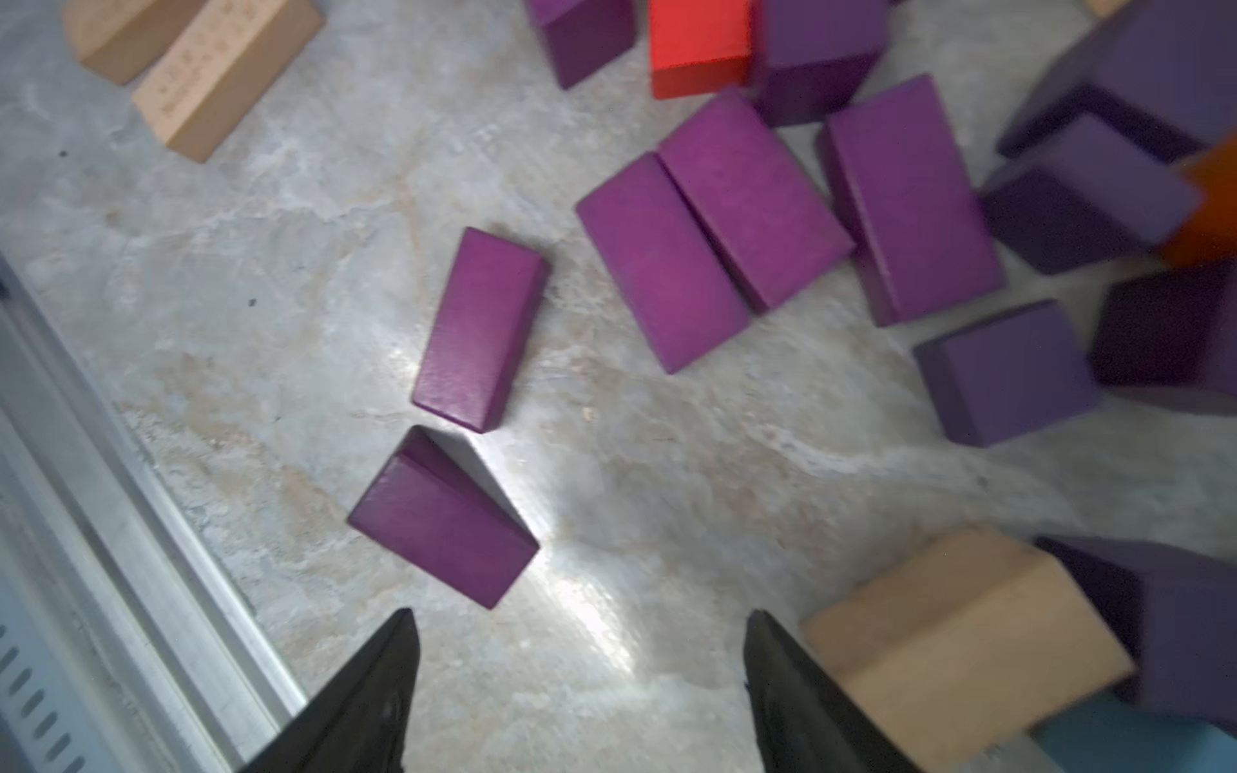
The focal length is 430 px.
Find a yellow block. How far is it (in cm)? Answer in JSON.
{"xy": [973, 642], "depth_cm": 11.7}
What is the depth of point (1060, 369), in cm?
12.2
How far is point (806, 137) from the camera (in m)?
0.147
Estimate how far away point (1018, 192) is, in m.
0.121
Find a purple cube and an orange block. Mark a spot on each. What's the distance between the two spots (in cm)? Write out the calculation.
Purple cube: pixel (779, 237), depth ≈ 13.5 cm
Orange block: pixel (698, 30), depth ≈ 13.8 cm
Gap in the image plane ≈ 6.7 cm
Depth gap = 13.8 − 13.5 = 0.3 cm
Total distance = √(gap in the image plane² + depth gap²) = √(6.7² + 0.3²) = 6.7 cm
